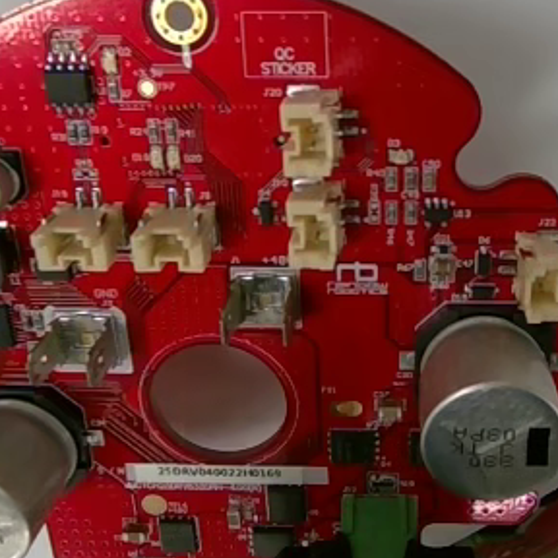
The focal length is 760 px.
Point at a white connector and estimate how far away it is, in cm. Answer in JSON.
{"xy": [545, 272], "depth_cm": 9.1}
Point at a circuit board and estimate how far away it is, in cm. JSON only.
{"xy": [101, 188], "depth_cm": 9.2}
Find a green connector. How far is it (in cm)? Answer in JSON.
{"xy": [380, 537], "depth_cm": 10.1}
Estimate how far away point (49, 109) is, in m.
0.089
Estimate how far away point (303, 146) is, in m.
0.086
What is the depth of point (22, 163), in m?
0.091
